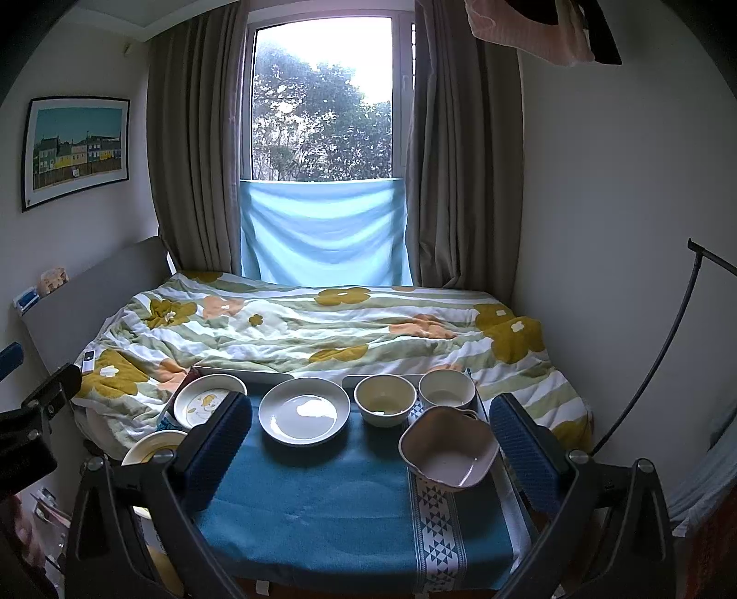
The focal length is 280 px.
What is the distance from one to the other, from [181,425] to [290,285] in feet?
4.156

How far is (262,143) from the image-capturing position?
4.595 ft

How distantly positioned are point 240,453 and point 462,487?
384 mm

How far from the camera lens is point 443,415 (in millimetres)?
468

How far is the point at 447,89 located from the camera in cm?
106.6

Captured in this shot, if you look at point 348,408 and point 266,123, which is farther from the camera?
point 266,123

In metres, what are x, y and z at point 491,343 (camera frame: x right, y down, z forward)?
(0.455, 0.113, 0.979)

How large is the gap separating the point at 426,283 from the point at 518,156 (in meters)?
0.940

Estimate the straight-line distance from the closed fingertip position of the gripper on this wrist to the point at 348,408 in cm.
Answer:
41.2

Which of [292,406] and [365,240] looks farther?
[365,240]

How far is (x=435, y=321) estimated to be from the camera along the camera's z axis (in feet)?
3.983

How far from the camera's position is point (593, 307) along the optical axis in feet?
2.701

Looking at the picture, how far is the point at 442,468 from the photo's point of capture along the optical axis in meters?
0.415

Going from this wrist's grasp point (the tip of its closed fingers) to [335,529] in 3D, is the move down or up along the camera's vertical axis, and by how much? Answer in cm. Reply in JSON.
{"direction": "down", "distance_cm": 27.8}

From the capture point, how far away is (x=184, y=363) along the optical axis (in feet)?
3.059

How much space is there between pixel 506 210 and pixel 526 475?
1.569 meters

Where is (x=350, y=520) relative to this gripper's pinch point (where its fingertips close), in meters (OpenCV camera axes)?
(-0.029, 0.270, 0.206)

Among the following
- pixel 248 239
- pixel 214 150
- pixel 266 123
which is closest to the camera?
pixel 214 150

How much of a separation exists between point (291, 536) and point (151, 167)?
1879mm

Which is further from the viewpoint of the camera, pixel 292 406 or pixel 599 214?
pixel 599 214

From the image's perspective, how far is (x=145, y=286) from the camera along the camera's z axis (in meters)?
1.217

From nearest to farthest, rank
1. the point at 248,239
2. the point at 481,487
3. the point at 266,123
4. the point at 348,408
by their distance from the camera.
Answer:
1. the point at 481,487
2. the point at 348,408
3. the point at 266,123
4. the point at 248,239

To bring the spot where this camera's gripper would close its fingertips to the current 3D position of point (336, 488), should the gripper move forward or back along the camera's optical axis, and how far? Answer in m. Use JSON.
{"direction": "forward", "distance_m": 0.259}

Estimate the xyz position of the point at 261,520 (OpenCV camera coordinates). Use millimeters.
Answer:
(-163, 315, 320)

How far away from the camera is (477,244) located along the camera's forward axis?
145.4cm

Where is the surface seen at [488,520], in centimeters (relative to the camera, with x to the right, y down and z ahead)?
(18.3, 31.7, 31.7)

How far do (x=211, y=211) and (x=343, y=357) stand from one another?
47.43 inches
